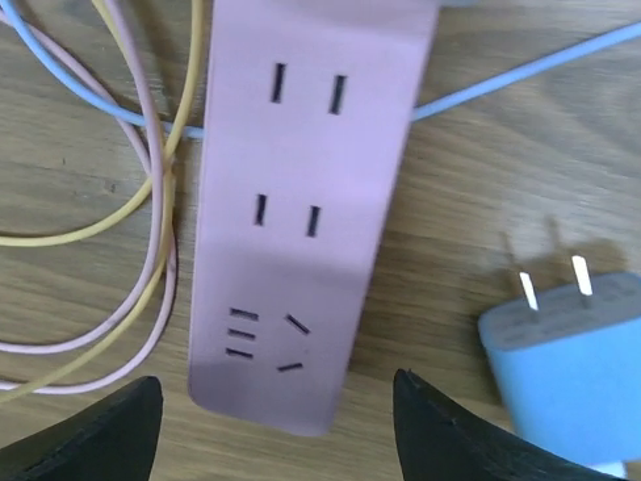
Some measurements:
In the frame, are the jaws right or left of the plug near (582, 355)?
left
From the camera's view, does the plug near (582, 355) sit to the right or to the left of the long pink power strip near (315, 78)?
right
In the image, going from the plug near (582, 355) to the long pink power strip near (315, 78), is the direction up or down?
up
